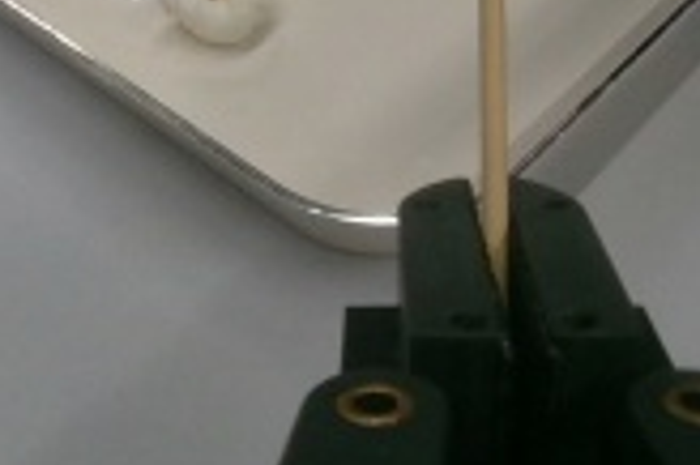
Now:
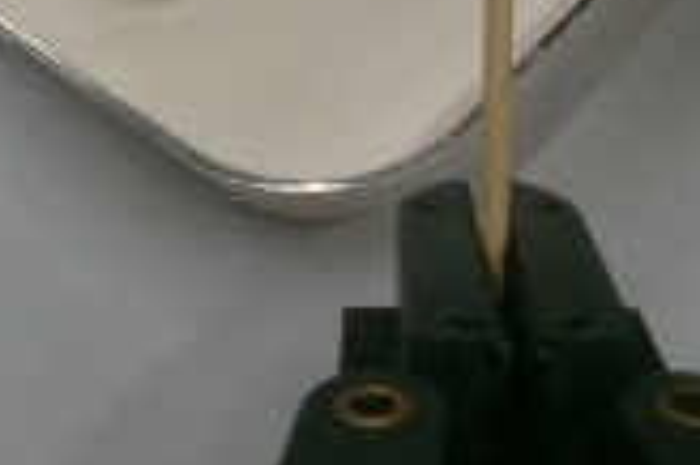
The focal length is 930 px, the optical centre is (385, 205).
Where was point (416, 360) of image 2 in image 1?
on the gripper
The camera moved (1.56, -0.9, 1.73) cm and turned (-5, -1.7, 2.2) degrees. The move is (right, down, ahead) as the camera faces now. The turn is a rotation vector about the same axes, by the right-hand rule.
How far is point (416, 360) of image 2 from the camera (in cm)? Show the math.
Same point in image 1: it moves with the camera, so can't triangulate
Estimated depth ~ 7.7 cm
